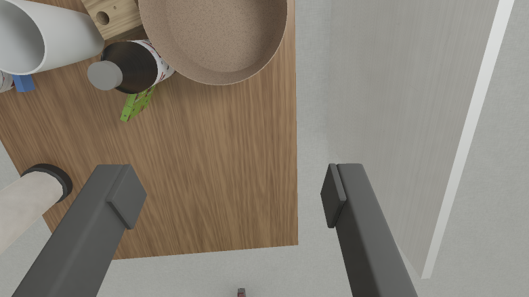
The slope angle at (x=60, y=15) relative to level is 87°.
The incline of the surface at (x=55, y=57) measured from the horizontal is 89°.
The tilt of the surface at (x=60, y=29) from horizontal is 88°.
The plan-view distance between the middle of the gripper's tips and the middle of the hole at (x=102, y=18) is 8.2 inches.
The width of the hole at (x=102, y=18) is 0.7 inches.
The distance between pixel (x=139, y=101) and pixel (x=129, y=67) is 5.0 inches.
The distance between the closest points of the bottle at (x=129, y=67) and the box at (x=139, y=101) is 0.4 inches.
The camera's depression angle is 63°.
